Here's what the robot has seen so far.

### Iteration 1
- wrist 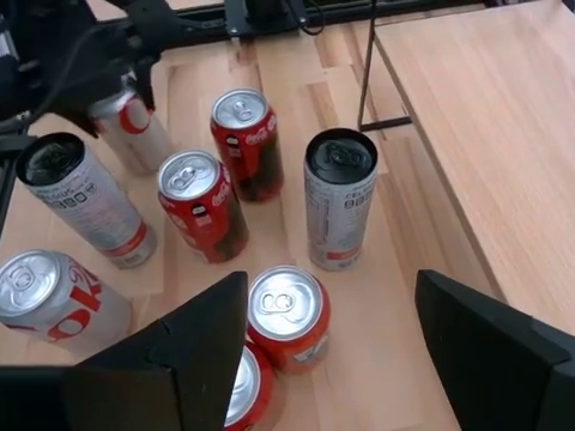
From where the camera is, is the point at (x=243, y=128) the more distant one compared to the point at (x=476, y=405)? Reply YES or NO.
YES.
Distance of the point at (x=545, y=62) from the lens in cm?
34.4cm.
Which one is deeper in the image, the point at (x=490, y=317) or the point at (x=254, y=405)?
The point at (x=254, y=405).
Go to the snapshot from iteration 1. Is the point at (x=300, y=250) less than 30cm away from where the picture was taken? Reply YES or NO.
NO.

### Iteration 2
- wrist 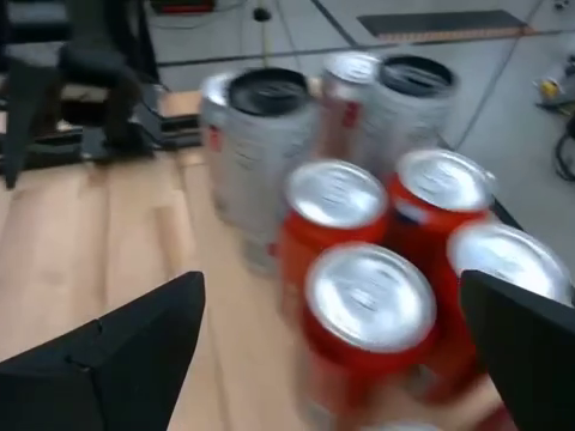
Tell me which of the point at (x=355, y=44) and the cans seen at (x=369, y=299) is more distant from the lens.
The point at (x=355, y=44).
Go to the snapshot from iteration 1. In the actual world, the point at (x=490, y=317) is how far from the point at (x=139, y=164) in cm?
47.2cm.
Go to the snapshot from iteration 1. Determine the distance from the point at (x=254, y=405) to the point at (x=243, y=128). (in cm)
23.3cm.
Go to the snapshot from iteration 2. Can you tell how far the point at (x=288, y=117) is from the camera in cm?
22.6cm.
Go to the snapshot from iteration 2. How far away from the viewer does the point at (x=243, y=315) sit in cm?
30.5cm.
